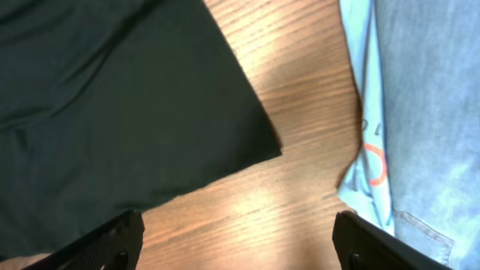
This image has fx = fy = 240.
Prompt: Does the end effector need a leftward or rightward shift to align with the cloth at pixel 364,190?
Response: Right.

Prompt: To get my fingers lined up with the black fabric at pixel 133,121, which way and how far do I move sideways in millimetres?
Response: 147 millimeters to the left.

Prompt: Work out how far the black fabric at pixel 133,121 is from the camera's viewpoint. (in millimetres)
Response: 340 millimeters.

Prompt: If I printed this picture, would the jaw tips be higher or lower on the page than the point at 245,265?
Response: Higher.

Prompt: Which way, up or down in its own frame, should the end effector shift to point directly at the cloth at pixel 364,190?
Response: Down.

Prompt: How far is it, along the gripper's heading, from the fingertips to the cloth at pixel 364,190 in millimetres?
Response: 177 millimeters.

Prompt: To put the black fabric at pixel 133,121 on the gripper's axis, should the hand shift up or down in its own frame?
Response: Down.

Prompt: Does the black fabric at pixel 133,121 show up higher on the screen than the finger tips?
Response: Yes.

